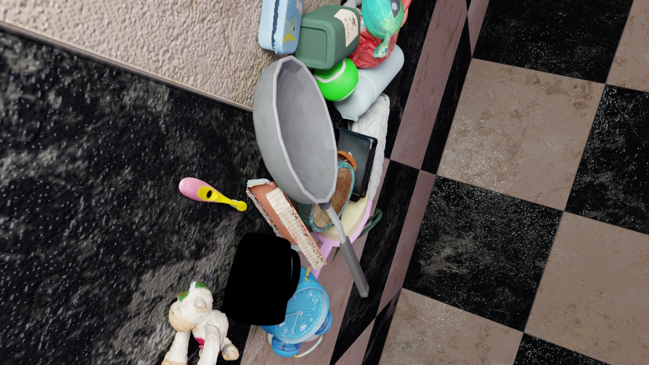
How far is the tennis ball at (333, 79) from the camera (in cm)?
66.8
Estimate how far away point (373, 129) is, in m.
0.887
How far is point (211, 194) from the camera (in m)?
0.501
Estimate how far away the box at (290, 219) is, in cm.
63.1
